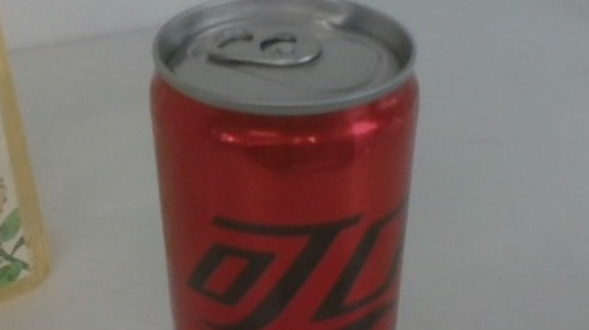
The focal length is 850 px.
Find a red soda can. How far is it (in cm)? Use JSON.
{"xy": [282, 87], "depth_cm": 16.5}
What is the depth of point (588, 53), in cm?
54.5
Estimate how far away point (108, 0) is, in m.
0.529
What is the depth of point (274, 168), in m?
0.164
